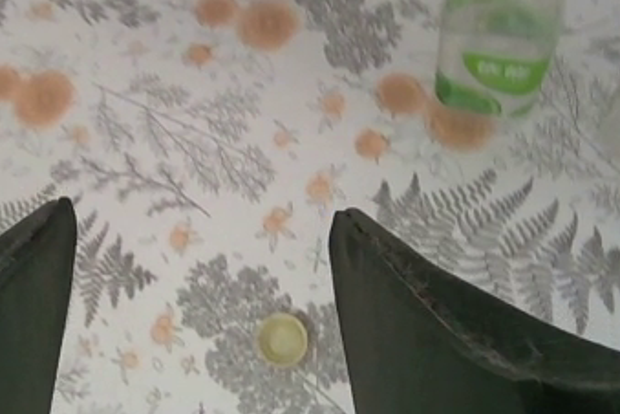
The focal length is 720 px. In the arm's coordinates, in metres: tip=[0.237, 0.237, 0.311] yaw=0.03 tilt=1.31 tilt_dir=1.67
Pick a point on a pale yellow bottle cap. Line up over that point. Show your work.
Pale yellow bottle cap: pixel (280, 334)
Spot straight below the gripper: (334, 372)
Error right in the image: about -0.030 m
Error up in the image: about 0.022 m
Image right, in the arm's axes = (cos(yaw), sin(yaw)) = (cos(0.03), sin(0.03)) = (1.000, 0.030)
Image up, in the arm's axes = (-sin(yaw), cos(yaw)) = (-0.030, 1.000)
Move = error right * image right + error up * image up = -0.030 * (1.000, 0.030) + 0.022 * (-0.030, 1.000) = (-0.031, 0.021) m
New position = tip + move = (0.237, 0.237) + (-0.031, 0.021) = (0.206, 0.258) m
Distance to move = sqrt((-0.031)^2 + 0.021^2) = 0.037 m
Lined up before the move (within 0.02 m)? 0.037 >= 0.02, so no
